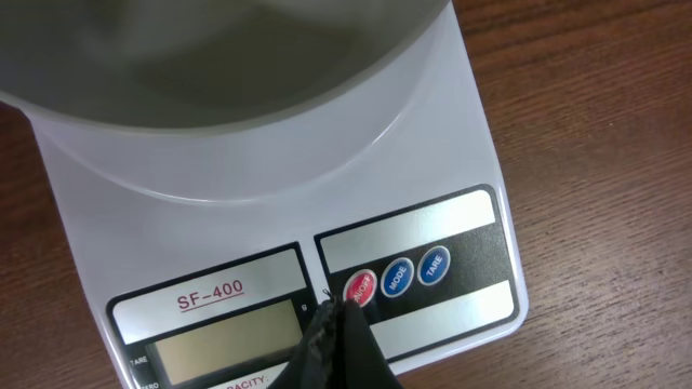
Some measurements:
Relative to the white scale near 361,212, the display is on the left in the image.
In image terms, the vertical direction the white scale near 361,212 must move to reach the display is down.
